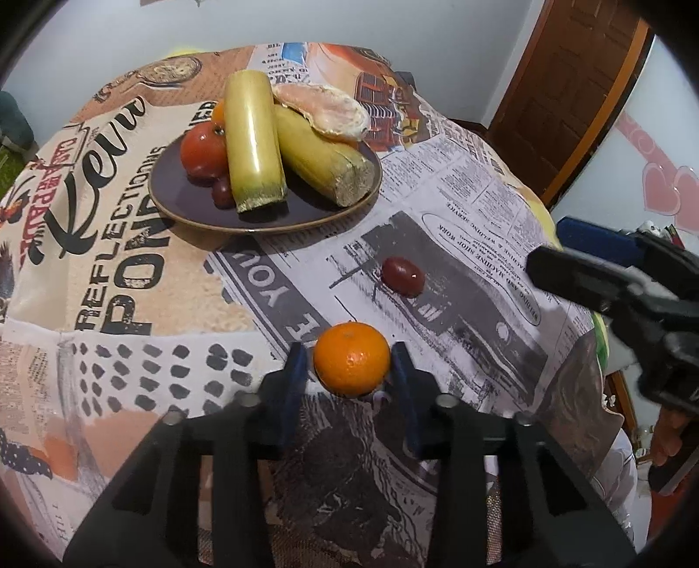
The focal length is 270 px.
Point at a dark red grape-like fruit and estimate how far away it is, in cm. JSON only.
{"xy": [403, 277], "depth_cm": 15.9}
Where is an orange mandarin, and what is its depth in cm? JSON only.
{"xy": [352, 359], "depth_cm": 10.5}
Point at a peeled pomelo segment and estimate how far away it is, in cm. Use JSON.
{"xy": [323, 109], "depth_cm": 16.4}
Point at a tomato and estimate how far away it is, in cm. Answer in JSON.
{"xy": [204, 150], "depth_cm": 15.4}
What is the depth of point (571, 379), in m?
0.15
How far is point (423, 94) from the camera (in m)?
1.41
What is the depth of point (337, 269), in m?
0.16
